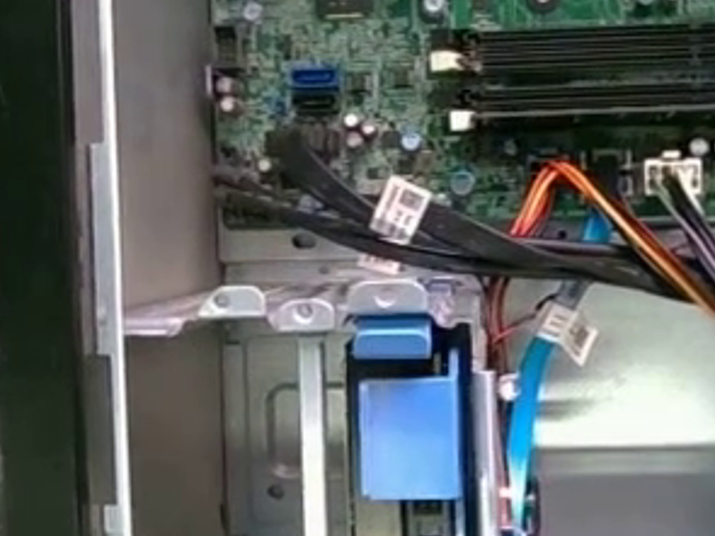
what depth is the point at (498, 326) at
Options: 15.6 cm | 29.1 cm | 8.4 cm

29.1 cm

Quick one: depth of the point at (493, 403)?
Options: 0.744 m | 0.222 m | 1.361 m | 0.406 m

0.222 m

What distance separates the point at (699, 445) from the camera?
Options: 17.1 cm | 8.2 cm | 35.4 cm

35.4 cm

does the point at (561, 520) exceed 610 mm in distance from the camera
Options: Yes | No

No

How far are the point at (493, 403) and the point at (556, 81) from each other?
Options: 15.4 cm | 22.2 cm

15.4 cm

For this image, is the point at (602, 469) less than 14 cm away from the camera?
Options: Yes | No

No

